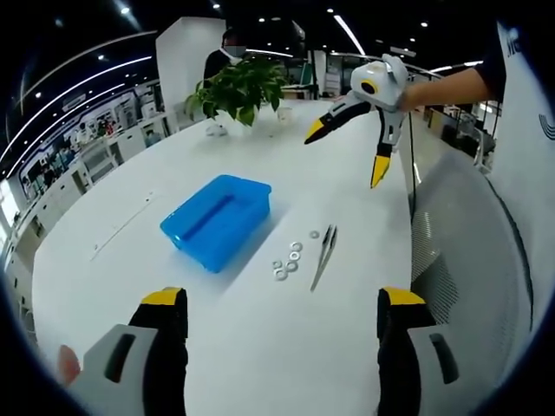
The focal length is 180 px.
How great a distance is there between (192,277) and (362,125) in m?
0.96

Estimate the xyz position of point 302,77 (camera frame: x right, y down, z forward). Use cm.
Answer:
(20.1, -120.8, 137.1)

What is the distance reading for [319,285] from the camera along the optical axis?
0.722ft

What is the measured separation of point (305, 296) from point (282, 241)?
0.10 meters

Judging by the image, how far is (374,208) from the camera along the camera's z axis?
1.072ft

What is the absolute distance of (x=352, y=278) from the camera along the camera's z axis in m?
0.22

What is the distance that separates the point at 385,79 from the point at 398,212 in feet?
0.82

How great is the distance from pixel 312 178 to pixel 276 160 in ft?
0.45

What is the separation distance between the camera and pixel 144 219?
33.3cm

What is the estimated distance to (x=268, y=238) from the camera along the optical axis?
0.29 meters

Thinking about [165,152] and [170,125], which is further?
[170,125]

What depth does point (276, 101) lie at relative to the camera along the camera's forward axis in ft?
2.01

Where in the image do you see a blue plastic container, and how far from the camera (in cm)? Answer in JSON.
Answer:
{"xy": [218, 219], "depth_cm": 32.2}

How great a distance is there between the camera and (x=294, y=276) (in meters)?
0.23

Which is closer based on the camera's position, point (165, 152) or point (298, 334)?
point (298, 334)

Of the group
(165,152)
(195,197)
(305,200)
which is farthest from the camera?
(165,152)

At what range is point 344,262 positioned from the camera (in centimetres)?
24.4

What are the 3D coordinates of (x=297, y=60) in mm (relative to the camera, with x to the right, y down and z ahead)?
(557, -4755, 4441)
